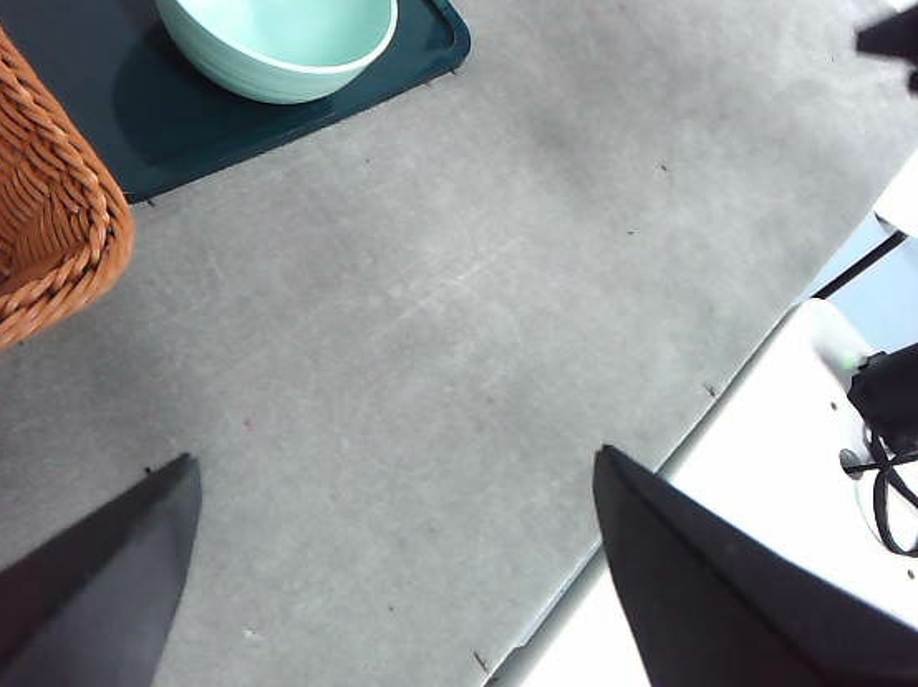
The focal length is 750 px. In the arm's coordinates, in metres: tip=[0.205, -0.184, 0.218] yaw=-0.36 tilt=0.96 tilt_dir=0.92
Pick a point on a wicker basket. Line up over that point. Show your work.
Wicker basket: at (25, 227)
Where the gripper would land: (202, 631)
Error right in the image ~ -0.089 m
Error up in the image ~ 0.132 m
Image right, in the arm's axes = (cos(yaw), sin(yaw)) = (cos(-0.36), sin(-0.36)) = (0.936, -0.352)
Image up, in the arm's axes = (-sin(yaw), cos(yaw)) = (0.352, 0.936)
Move = error right * image right + error up * image up = -0.089 * (0.936, -0.352) + 0.132 * (0.352, 0.936) = (-0.037, 0.155) m
Goal = tip + move = (0.205, -0.184) + (-0.037, 0.155) = (0.168, -0.029) m
Distance to move = sqrt((-0.037)**2 + 0.155**2) = 0.159 m
Already lined up (within 0.02 m)? 0.159 >= 0.02, so no
